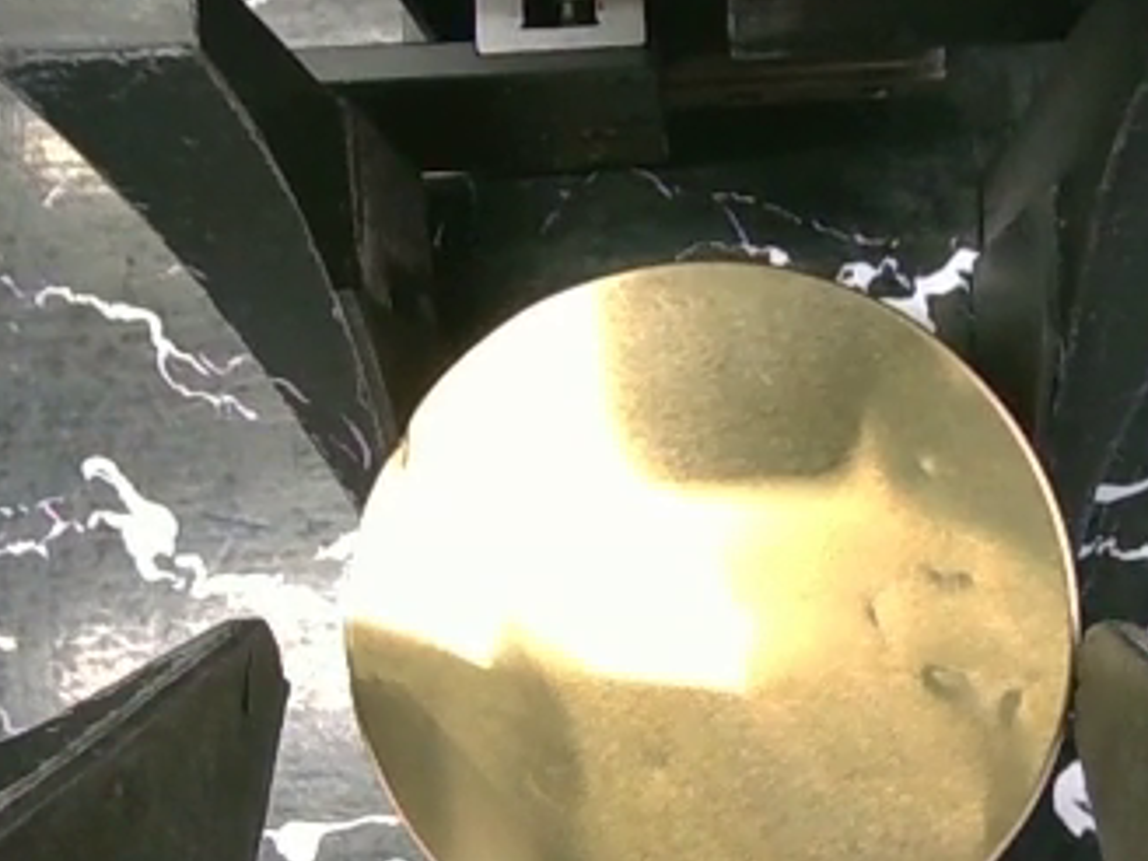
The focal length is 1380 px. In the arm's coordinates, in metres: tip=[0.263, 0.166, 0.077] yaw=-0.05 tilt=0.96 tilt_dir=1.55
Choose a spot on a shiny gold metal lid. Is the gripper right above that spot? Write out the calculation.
Shiny gold metal lid: at (712, 582)
Going straight down, the gripper lands at: (673, 654)
Offset right in the picture ≈ 0.004 m
Offset up in the picture ≈ 0.008 m
Picture right, in the arm's axes = (cos(yaw), sin(yaw)) = (cos(-0.05), sin(-0.05)) = (0.999, -0.050)
Picture up, in the arm's axes = (-sin(yaw), cos(yaw)) = (0.050, 0.999)
Move = offset right × picture right + offset up × picture up = 0.004 × (0.999, -0.050) + 0.008 × (0.050, 0.999) = (0.004, 0.008) m
Goal = tip + move = (0.263, 0.166) + (0.004, 0.008) = (0.267, 0.174) m
Distance to move = √(0.004² + 0.008²) = 0.009 m
Lined up (within 0.02 m)? 0.009 < 0.02, so yes
